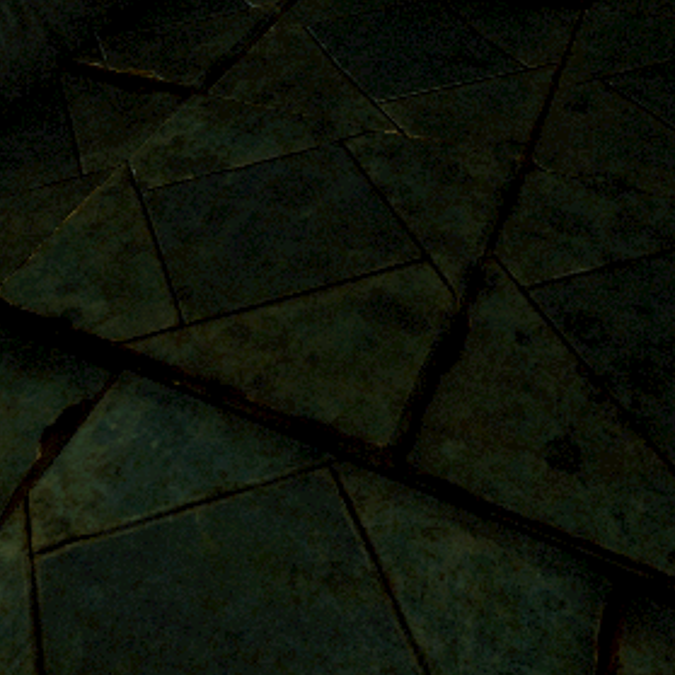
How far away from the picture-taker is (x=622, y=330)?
1383 mm

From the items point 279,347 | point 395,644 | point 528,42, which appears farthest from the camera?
point 528,42

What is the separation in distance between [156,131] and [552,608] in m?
1.23

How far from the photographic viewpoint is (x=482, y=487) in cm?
119

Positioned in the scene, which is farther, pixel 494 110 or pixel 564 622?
pixel 494 110

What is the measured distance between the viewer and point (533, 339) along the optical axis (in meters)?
1.37

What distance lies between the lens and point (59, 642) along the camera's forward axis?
104 cm

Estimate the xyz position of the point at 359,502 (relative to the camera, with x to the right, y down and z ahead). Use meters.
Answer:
(0.02, 0.22, 1.19)

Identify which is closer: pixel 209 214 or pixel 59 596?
pixel 59 596

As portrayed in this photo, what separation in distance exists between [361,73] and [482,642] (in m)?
1.37

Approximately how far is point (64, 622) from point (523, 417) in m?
0.72

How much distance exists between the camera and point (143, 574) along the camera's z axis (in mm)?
1103

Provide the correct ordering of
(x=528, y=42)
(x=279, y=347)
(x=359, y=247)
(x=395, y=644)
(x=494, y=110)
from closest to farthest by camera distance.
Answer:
(x=395, y=644)
(x=279, y=347)
(x=359, y=247)
(x=494, y=110)
(x=528, y=42)

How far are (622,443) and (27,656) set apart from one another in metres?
0.87

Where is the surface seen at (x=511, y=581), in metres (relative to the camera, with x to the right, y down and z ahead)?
(0.21, 0.30, 1.12)

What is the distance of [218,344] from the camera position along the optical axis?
1.31 m

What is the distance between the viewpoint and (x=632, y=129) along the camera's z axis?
5.83ft

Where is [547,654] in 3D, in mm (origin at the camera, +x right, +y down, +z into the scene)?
(239, 367, 1069)

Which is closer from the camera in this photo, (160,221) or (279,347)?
(279,347)

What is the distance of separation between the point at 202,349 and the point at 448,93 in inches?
38.5

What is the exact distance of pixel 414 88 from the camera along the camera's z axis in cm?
190

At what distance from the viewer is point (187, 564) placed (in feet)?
3.66

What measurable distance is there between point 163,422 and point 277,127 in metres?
0.79
